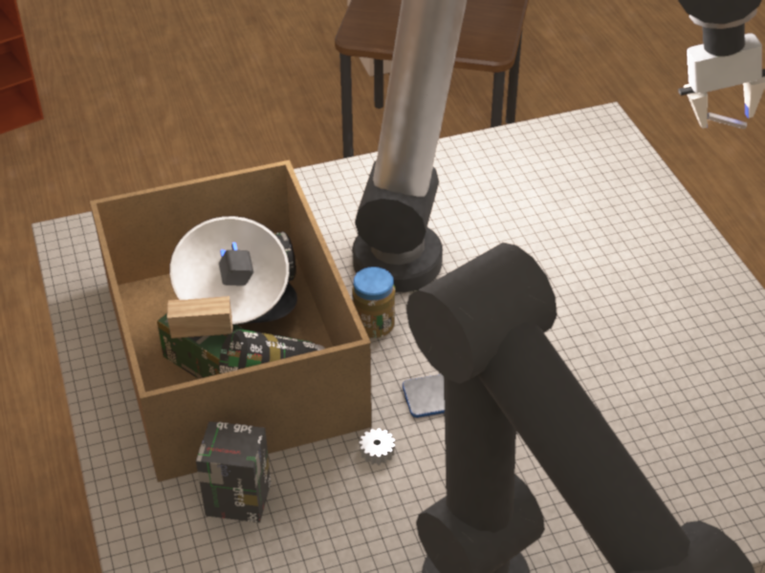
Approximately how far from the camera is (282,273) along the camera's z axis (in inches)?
71.85

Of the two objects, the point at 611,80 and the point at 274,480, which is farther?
the point at 611,80

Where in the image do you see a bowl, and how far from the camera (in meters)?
[205,270], 1.844 meters

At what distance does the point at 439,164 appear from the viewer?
2.194 meters

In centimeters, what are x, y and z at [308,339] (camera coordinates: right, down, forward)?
(-10.9, 7.8, 189.4)

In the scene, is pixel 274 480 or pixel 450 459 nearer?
pixel 450 459

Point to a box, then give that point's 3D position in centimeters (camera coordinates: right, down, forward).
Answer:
[233,472], at (-18.4, 23.1, 159.3)

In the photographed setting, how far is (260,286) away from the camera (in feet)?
6.040

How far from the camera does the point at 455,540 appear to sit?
143.0 cm

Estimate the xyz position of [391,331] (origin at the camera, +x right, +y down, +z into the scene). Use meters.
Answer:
(0.014, 0.067, 1.908)

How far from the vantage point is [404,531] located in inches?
64.98

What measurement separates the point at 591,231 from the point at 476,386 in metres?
0.838

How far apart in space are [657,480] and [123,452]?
719 mm

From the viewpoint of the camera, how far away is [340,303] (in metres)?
1.750

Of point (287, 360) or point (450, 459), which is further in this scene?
point (287, 360)

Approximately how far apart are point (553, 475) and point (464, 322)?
0.175 metres

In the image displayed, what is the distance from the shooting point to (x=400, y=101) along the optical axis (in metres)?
1.756

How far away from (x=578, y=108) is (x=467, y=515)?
243.0cm

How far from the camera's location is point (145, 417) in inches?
63.70
